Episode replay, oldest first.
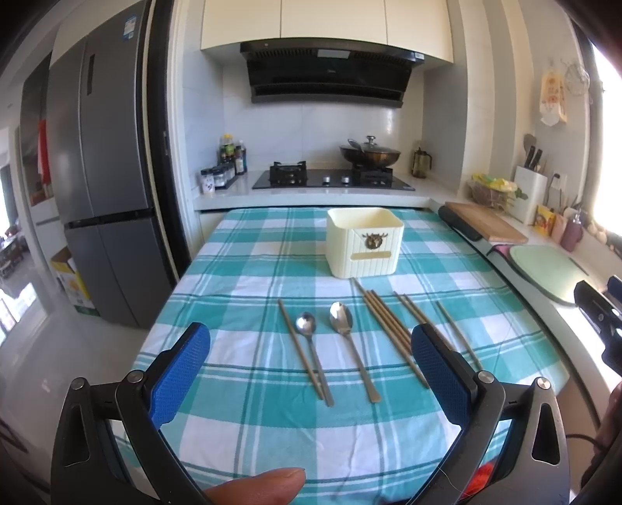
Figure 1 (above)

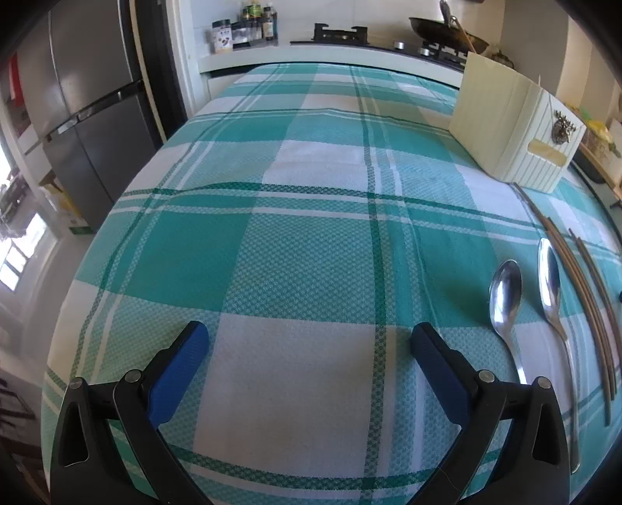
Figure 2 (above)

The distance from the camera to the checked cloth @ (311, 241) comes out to 14.3 cm.
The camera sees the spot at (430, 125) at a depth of 26.2 cm.
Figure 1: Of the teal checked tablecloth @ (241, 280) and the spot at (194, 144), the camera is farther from the spot at (194, 144).
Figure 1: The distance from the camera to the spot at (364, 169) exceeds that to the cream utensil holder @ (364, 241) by 63.2 cm.
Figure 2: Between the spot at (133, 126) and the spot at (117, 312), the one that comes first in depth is the spot at (117, 312).
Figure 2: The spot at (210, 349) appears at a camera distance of 10.5 cm.
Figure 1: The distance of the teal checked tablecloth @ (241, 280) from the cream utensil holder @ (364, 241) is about 29.2 cm.
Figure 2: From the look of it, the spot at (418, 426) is 8.2 cm from the camera.
